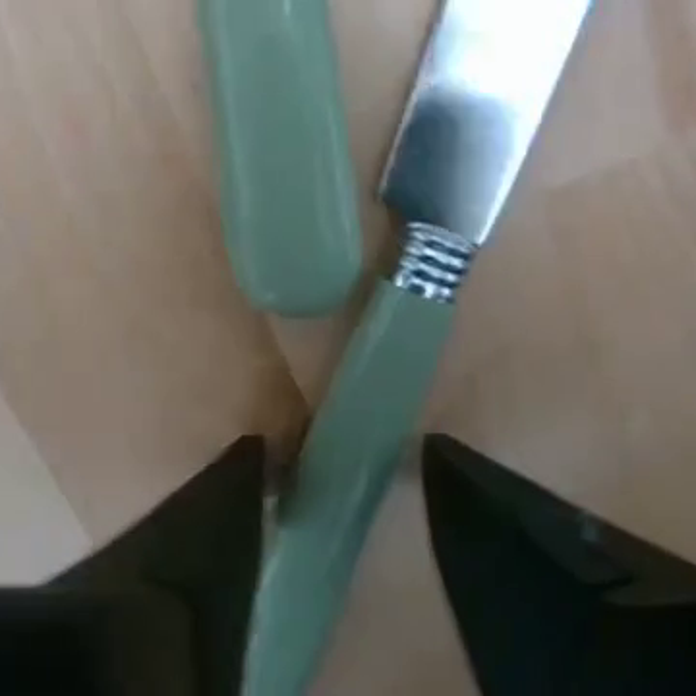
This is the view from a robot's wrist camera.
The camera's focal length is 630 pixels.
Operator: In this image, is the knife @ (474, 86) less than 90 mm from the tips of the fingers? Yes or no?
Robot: Yes.
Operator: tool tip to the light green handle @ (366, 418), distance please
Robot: 2.4 cm.
